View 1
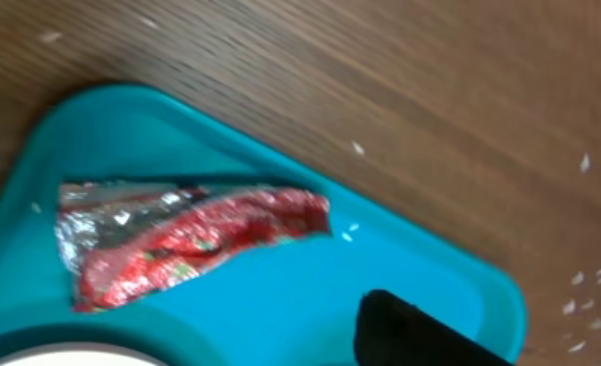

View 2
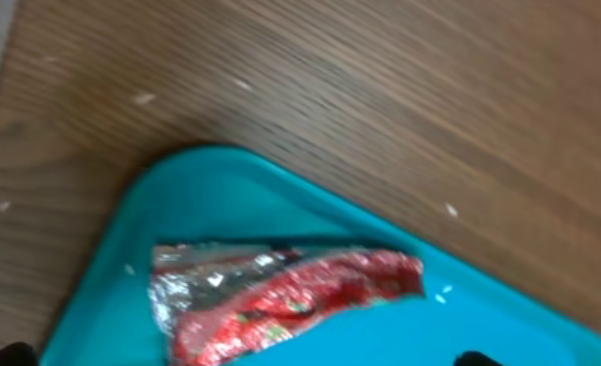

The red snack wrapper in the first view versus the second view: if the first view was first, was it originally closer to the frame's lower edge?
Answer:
no
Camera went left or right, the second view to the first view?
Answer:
right
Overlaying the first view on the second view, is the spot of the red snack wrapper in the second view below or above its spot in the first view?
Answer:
below
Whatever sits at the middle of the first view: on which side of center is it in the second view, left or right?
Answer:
right
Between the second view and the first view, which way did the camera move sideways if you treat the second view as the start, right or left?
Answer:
right
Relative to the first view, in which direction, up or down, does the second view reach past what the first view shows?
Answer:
up
